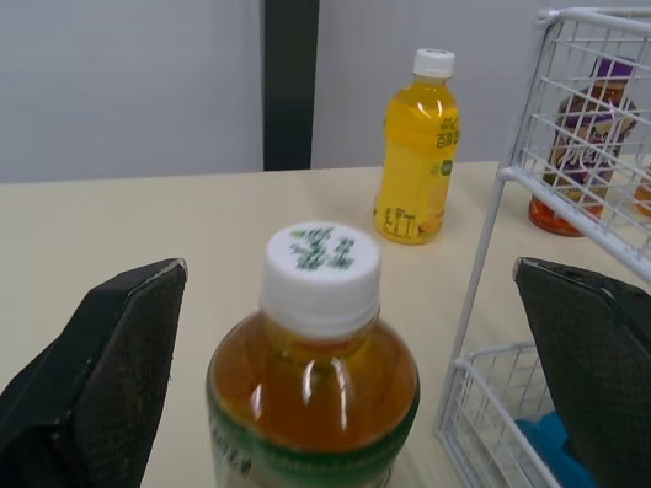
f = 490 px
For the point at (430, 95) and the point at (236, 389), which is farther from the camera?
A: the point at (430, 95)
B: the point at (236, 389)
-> A
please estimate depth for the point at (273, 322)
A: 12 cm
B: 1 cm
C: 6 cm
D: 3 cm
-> A
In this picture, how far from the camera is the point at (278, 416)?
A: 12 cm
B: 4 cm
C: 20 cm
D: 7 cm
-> A
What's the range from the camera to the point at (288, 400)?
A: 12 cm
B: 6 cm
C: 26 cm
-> A
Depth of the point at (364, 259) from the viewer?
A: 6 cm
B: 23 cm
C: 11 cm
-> C
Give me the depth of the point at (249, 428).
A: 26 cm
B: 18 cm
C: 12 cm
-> C
